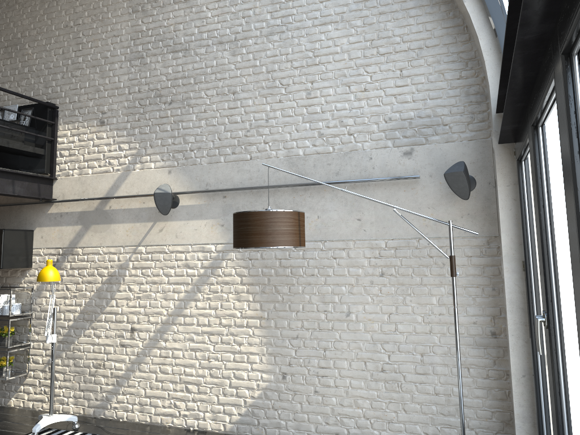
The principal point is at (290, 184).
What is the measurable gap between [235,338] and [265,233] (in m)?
1.53

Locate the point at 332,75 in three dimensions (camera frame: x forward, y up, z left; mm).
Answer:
(4614, 1006, -388)

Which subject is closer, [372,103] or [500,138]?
[500,138]

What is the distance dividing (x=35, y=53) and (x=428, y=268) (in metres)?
5.10

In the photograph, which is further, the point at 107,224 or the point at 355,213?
the point at 107,224

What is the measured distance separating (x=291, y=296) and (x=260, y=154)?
1350mm

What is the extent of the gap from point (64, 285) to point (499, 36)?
16.0ft

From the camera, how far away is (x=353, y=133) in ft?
14.7

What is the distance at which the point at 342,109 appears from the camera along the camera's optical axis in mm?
4542

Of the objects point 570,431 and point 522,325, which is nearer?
point 570,431

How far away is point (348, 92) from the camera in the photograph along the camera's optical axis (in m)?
4.54

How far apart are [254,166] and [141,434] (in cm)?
267

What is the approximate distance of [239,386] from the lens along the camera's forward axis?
4.57 meters

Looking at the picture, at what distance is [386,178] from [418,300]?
3.43 ft

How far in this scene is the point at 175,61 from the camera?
526cm

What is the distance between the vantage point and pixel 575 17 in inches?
53.1

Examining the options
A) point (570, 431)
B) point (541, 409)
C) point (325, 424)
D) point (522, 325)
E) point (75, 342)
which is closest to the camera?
point (570, 431)

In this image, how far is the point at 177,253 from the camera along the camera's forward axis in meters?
4.98

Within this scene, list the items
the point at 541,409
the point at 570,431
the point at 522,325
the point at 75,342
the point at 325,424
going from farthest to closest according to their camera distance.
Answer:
the point at 75,342, the point at 325,424, the point at 522,325, the point at 541,409, the point at 570,431

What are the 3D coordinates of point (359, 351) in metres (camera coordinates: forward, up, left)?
(4.24, -1.41, -0.59)

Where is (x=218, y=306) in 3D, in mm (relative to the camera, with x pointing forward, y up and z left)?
(4738, -1151, 672)

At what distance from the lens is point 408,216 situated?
166 inches

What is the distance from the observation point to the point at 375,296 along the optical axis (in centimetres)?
424
